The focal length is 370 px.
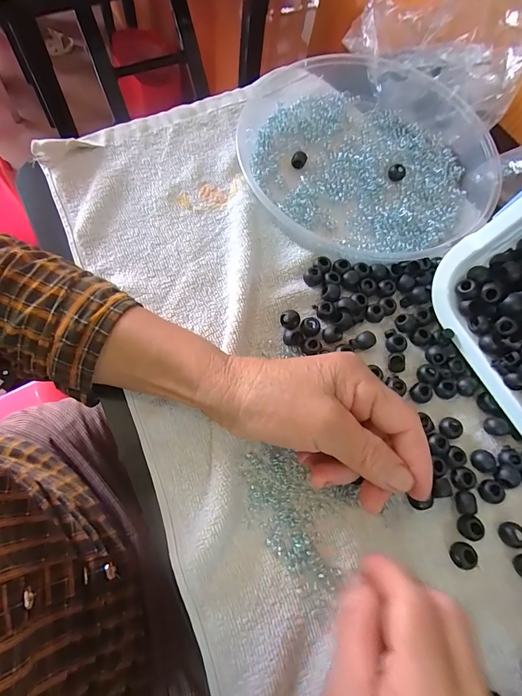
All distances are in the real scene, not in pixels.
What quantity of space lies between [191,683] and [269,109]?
57.0 centimetres

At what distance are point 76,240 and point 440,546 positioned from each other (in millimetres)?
360

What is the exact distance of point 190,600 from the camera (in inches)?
9.12

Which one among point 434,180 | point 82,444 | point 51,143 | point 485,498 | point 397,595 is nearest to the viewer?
point 397,595

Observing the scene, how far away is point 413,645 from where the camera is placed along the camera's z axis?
173mm

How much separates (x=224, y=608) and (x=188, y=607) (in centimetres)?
2.3

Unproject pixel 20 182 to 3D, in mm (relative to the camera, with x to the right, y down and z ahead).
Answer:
(-864, -597, 1241)

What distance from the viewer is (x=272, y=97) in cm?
38.8

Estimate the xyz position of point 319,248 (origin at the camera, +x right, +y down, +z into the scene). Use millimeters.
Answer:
(49, -88, 322)

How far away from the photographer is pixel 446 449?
0.905 feet

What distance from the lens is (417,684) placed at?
0.164 m

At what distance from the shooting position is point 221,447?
0.254 meters

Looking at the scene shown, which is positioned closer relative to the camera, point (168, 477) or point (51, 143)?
point (168, 477)

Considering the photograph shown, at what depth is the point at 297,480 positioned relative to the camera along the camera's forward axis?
25.9cm

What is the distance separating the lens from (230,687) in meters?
0.223

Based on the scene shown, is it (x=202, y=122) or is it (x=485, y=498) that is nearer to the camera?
(x=485, y=498)

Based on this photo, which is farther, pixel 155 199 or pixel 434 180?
pixel 434 180

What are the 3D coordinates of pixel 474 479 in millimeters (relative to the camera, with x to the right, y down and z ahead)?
(146, 89, 269)

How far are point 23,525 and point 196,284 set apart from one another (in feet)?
0.711

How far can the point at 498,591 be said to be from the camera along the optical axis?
0.261 metres

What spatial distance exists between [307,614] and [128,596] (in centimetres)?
18.3

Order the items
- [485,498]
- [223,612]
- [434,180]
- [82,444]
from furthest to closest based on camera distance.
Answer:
[82,444] → [434,180] → [485,498] → [223,612]

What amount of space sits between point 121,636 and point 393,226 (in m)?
0.428
